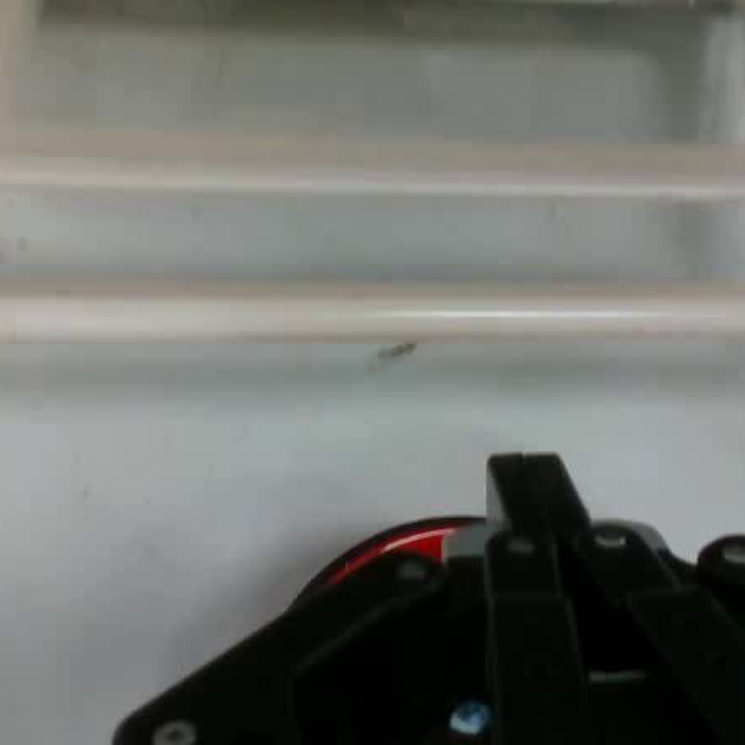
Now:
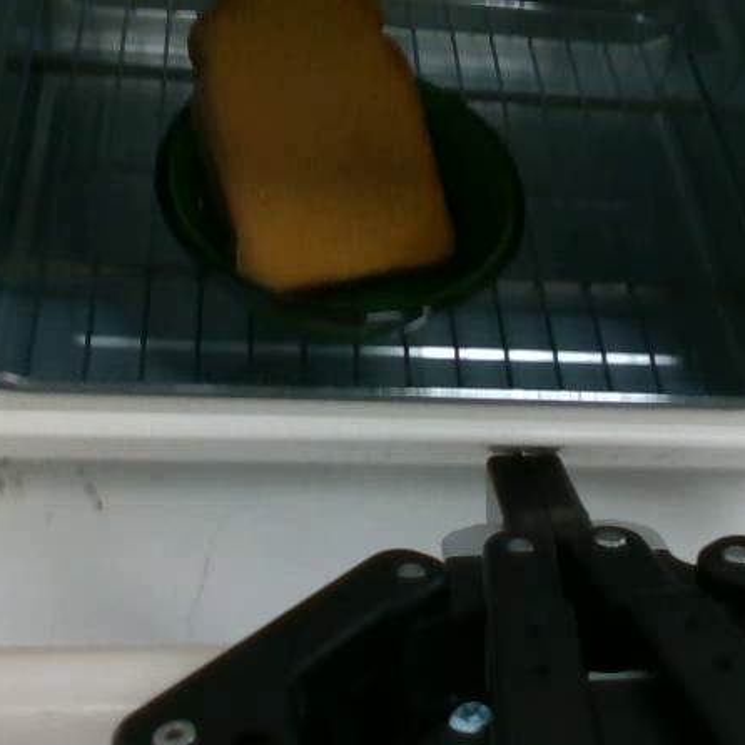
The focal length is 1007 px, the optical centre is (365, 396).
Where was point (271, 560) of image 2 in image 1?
[282, 72]
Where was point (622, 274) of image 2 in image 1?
out of view
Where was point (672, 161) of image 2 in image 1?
out of view
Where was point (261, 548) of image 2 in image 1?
[272, 63]
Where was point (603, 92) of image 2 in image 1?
out of view
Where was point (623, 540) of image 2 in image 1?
on the gripper
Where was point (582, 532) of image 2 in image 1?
on the gripper
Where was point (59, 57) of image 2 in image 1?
out of view
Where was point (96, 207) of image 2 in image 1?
out of view
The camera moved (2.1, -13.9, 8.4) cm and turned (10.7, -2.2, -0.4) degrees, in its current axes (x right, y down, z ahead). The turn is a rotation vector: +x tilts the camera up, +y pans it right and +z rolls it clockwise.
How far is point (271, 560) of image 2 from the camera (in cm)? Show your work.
Match in image 1: (282, 72)
Lens distortion: small
With the camera's turn undone = (282, 72) rotated by (-10.7, 2.2, 0.4) degrees = (325, 270)
Disparity in y = 270 - 560 = -290 px
Pixels from centre = 270 - 396 = -126 px
Depth = (focal length * move down - pixels from centre * move ahead) / disparity = (1007 * (-13.9) - (-126) * 8.4) / (-290) = (-13997.3 - (-1058.4)) / (-290) = -12938.9 / (-290) = 44.6 cm
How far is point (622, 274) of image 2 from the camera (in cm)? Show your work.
Match in image 1: out of view, so can't triangulate
Depth: about 54.3 cm
